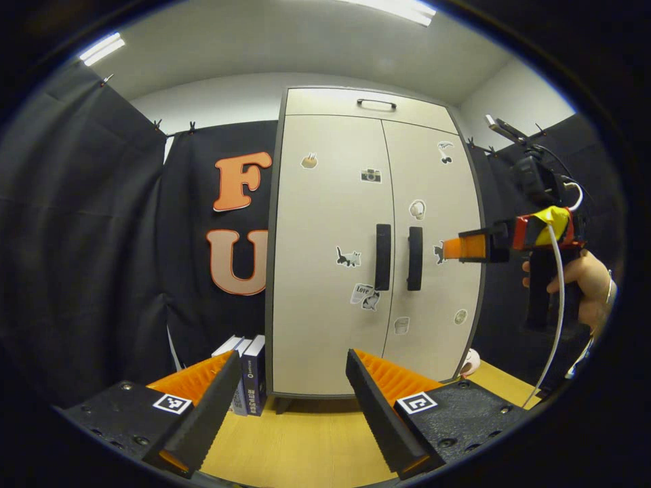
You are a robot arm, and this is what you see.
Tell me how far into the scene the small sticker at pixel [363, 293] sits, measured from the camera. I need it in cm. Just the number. 45.6
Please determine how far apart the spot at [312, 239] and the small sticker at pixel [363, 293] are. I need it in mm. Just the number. 171
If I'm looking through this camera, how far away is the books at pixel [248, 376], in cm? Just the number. 43.3
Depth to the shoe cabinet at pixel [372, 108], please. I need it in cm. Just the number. 49.4
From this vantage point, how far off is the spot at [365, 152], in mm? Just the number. 478
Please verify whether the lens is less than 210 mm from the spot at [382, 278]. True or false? false
